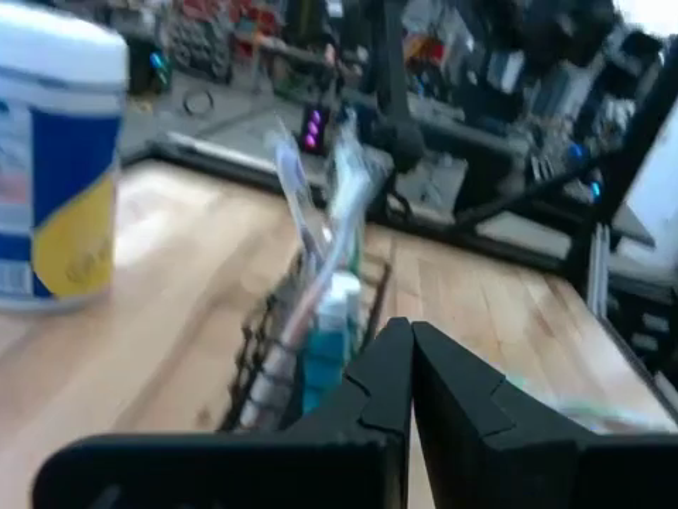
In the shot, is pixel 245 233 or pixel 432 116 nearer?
pixel 245 233

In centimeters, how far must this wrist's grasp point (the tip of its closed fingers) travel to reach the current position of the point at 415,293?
46.8

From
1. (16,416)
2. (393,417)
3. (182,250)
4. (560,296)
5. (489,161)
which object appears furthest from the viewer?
(489,161)

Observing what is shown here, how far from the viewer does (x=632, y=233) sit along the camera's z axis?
0.885 m

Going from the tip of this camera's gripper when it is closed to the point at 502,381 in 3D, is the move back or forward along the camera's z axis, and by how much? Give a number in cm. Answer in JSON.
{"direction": "back", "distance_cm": 3.6}

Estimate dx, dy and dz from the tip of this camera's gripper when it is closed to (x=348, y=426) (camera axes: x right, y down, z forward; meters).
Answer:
(-0.016, 0.002, -0.049)

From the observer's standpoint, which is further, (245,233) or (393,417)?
(245,233)

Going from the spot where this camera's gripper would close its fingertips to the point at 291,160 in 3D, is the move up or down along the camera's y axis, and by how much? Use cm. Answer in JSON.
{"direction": "up", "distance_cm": 8.2}

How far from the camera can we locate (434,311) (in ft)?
1.772

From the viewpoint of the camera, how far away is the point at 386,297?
54.1 cm

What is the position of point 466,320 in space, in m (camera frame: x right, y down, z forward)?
(0.154, 0.079, 0.541)

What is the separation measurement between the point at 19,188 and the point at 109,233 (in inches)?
2.99

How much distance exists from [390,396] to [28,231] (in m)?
0.366

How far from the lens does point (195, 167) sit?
2.460 ft

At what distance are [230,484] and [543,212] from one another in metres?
0.935

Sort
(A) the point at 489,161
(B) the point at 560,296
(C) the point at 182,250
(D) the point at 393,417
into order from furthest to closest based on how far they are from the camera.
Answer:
(A) the point at 489,161, (B) the point at 560,296, (C) the point at 182,250, (D) the point at 393,417

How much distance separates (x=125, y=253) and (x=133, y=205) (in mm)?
127

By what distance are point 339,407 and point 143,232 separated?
1.716 feet

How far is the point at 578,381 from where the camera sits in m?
0.479

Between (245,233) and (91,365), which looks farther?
(245,233)

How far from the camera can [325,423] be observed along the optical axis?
0.061 m

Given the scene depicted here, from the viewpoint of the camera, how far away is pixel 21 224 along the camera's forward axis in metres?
0.343

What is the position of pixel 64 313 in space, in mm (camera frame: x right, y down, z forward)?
(-224, 48, 387)

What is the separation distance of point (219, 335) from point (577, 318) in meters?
0.491

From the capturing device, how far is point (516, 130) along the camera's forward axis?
1.122 meters

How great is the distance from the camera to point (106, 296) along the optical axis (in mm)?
418

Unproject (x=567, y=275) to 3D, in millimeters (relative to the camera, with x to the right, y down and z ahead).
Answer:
(377, 34, 728)
